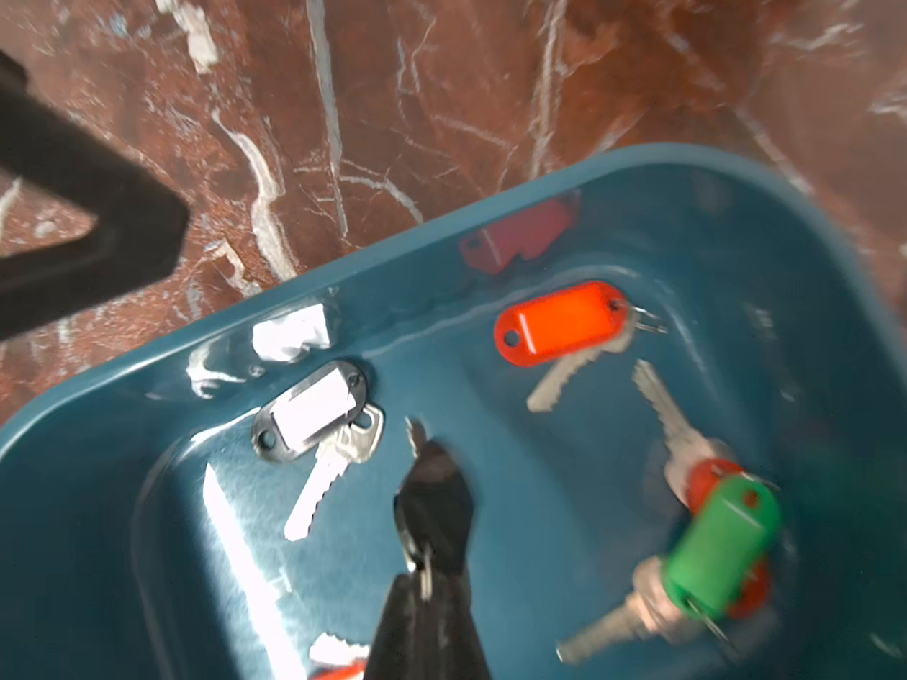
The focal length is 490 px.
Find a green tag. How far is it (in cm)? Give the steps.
Pixel: (733, 532)
Opposite edges: (679, 607), (767, 485)
Apparent size = √((767 - 679)² + (607 - 485)²) = 150 px
True size ≈ 4.9 cm
Depth = focal length · true size / apparent size = 490 · 4.9 / 150 = 16.0 cm
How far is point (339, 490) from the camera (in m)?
0.179
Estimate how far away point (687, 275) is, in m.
0.164
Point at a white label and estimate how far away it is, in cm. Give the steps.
Pixel: (325, 402)
Opposite edges: (279, 432), (350, 390)
Apparent size = √((350 - 279)² + (432 - 390)²) = 82 px
True size ≈ 3.0 cm
Depth = focal length · true size / apparent size = 490 · 3.0 / 82 = 17.9 cm
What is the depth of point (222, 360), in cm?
14.2
